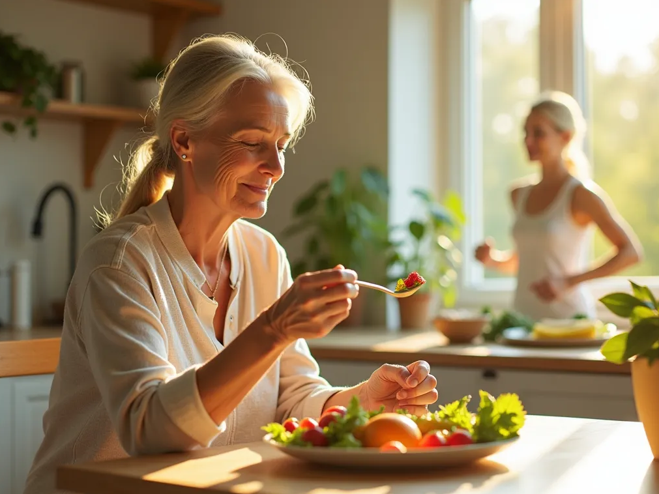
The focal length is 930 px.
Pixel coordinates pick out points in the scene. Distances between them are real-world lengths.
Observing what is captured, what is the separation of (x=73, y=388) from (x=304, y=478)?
543 millimetres

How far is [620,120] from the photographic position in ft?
10.8

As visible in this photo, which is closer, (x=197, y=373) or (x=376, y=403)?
(x=197, y=373)

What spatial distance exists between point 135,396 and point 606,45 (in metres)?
2.61

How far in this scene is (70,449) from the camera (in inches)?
55.3

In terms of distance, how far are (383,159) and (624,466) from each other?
8.15 ft

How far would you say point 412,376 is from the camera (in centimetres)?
140

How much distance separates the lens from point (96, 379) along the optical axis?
1.29m

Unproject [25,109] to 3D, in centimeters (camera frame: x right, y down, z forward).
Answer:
(-107, -49, 329)

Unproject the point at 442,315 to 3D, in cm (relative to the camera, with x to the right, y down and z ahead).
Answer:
(35, 21, 287)

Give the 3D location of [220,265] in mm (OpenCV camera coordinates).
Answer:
(-191, 33, 1635)

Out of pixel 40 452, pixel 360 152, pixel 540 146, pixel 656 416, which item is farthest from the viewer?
pixel 360 152

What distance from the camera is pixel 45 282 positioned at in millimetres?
3552

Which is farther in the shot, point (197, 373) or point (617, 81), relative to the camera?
point (617, 81)

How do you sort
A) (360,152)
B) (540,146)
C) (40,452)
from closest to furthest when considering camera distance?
(40,452) < (540,146) < (360,152)

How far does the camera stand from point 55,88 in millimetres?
3438

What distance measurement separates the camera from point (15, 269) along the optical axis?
131 inches

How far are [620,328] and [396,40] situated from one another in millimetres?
1340

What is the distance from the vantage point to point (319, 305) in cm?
114

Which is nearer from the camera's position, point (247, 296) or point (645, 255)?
point (247, 296)

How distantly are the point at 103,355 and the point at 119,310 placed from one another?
0.07 metres

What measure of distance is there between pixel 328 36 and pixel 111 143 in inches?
39.6

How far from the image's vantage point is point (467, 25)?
12.1ft
